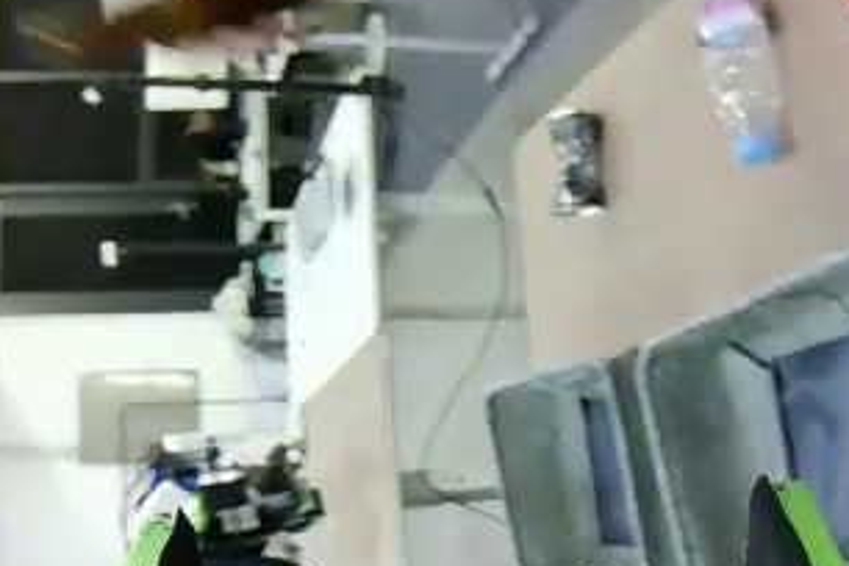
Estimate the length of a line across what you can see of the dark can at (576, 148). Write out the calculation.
Actual size ≈ 10.6 cm
Edge pixels: (575, 111), (579, 214)
Apparent size = √((579 - 575)² + (214 - 111)²) = 103 px
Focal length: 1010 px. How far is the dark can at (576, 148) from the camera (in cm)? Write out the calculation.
Depth = focal length · actual size / apparent size = 1010 · 10.6 / 103 = 103.9 cm
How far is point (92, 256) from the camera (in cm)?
546.7
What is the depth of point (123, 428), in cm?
545.0
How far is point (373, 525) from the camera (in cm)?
203.9
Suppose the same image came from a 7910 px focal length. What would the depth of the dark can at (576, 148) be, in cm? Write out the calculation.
Depth = focal length · actual size / apparent size = 7910 · 10.6 / 103 = 814.0 cm
